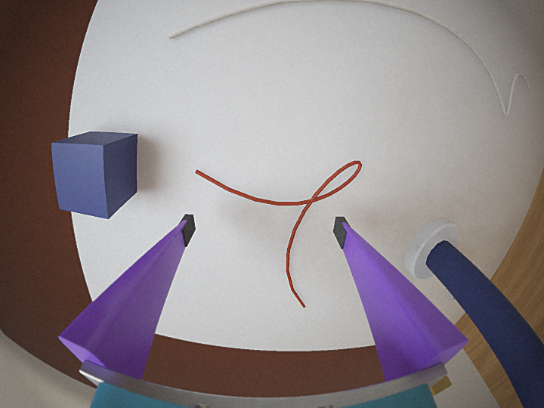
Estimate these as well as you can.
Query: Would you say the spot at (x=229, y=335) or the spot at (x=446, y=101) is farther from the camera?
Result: The spot at (x=229, y=335).
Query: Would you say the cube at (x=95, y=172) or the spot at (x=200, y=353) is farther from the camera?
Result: The spot at (x=200, y=353).
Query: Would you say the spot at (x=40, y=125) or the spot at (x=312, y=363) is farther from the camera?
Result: The spot at (x=312, y=363).
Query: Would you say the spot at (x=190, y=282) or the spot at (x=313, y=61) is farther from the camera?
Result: The spot at (x=190, y=282).
